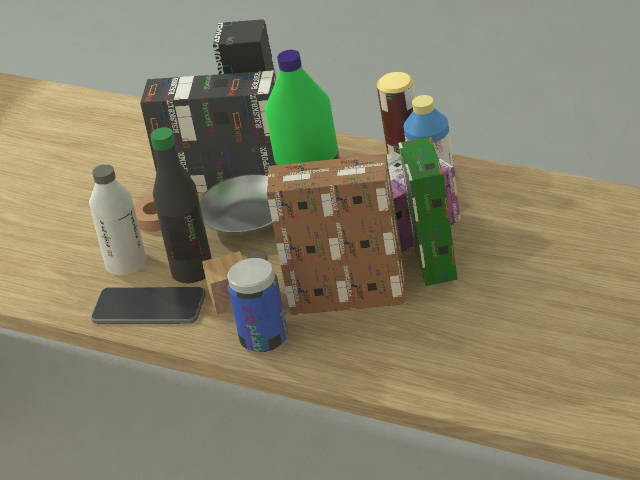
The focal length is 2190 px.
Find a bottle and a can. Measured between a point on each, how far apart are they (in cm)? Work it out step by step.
Bottle: at (178, 212), depth ~ 296.4 cm
Can: at (395, 106), depth ~ 312.1 cm
Gap in the image plane ~ 33.6 cm
Depth gap = 312.1 - 296.4 = 15.7 cm
Straight-line distance = sqrt(gap in the image plane**2 + depth gap**2) = sqrt(33.6**2 + 15.7**2) = 37.1 cm
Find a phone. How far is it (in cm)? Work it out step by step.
Location: (148, 305)
Edges: (95, 305), (201, 305)
Size in the image = 201 - 95 = 106 px
True size ~ 15.1 cm
Distance from the camera = focal length * true size / size in the image = 2190 * 15.1 / 106 = 312.0 cm
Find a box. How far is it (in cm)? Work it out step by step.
Location: (213, 123)
Edges: (206, 75), (214, 184)
Size in the image = sqrt((214 - 206)**2 + (184 - 75)**2) = 109 px
True size ~ 16.4 cm
Distance from the camera = focal length * true size / size in the image = 2190 * 16.4 / 109 = 329.5 cm
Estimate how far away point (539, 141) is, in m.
4.260
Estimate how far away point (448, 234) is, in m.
2.908
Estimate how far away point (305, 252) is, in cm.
288.0
